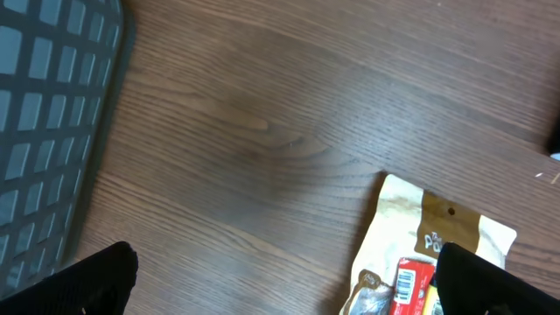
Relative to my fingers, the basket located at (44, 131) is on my left.
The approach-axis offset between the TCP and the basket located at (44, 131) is 12.7 centimeters.
